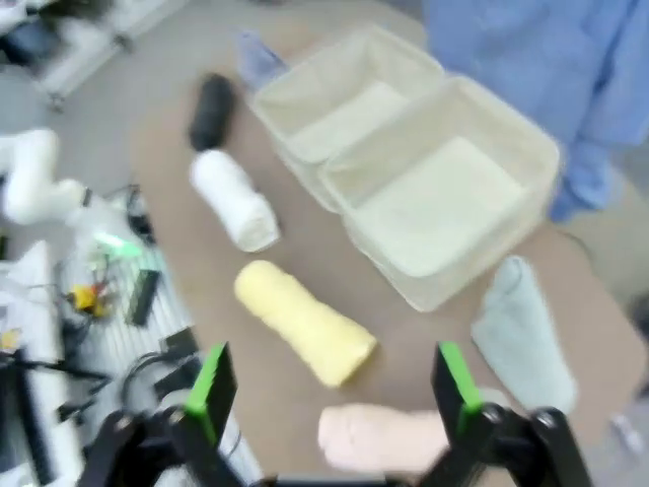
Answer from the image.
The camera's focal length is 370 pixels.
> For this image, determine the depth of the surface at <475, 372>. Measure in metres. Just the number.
0.476
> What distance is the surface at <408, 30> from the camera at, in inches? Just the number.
80.5
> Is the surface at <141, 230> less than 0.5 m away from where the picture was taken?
Nope
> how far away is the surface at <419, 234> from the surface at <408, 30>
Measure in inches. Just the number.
81.3
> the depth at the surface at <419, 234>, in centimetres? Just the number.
57.5
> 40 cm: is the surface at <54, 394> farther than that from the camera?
Yep
